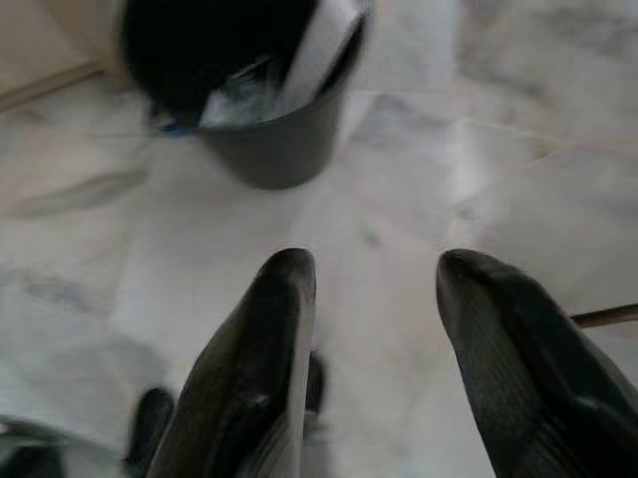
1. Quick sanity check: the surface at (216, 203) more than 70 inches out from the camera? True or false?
false
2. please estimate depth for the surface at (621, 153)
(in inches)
30.4
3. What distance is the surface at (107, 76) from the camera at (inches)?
32.2
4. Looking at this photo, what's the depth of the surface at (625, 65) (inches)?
31.4
